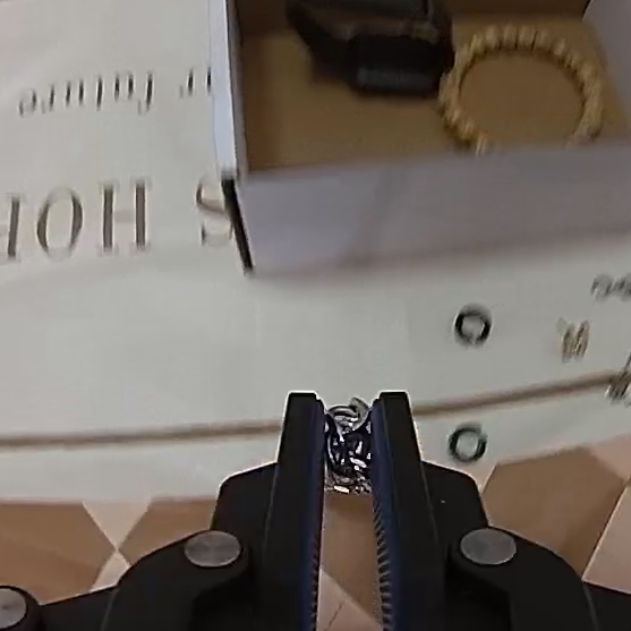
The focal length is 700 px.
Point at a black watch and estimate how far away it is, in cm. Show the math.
Position in the image: (371, 25)
Edges: (291, 25), (451, 33)
Apparent span = sqrt((451 - 291)**2 + (33 - 25)**2) = 160 px
Real span ~ 6.3 cm
Distance = focal length * real span / apparent span = 700 * 6.3 / 160 = 27.6 cm
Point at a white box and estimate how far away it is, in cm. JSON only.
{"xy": [333, 173], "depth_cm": 19.8}
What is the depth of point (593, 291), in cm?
26.0
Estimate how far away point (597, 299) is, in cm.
25.8
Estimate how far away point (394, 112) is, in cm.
29.0
